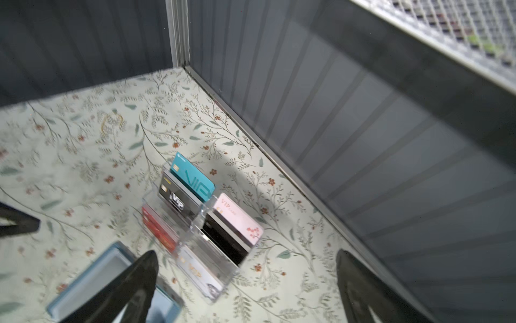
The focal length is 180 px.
The remaining forward travel before the fingers are even with the card holder at pixel x=185, y=229 is 165 mm.
